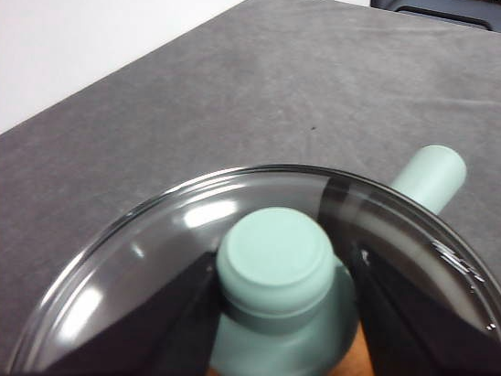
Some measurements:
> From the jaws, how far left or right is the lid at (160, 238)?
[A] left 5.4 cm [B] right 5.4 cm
[A] left 5.4 cm
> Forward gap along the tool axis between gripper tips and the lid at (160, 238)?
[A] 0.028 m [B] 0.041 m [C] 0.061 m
[B] 0.041 m
